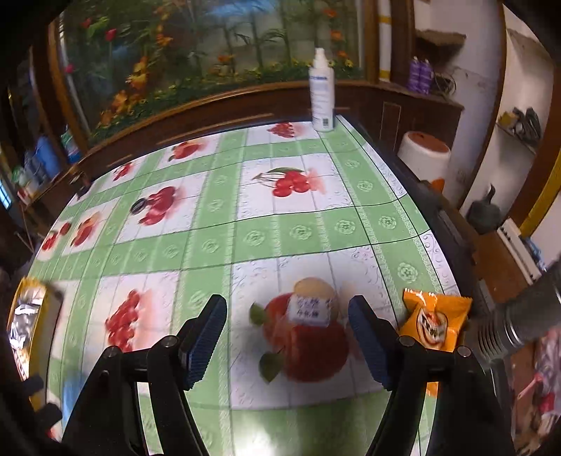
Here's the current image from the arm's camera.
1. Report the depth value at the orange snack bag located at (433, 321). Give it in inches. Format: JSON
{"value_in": 5.5}
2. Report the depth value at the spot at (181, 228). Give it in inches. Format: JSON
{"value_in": 10.0}
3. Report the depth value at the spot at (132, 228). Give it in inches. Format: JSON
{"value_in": 10.5}
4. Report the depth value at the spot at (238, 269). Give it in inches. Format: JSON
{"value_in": 8.2}
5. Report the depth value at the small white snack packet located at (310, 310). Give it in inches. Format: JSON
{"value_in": 6.3}
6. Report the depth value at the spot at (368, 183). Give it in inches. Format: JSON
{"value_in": 10.8}
